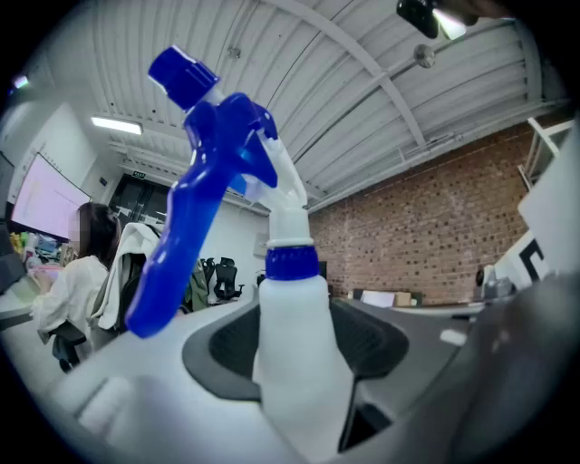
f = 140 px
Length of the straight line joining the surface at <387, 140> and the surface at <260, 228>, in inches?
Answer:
They're about 121.7in apart.
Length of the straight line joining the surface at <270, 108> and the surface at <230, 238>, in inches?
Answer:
They're about 103.8in apart.
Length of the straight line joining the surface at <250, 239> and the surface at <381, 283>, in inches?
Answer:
They're about 110.1in apart.
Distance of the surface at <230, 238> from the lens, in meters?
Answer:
It's about 3.002m away.
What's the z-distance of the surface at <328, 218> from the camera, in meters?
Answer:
Maybe 2.372m.
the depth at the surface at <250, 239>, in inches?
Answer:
Depth: 127.8in.
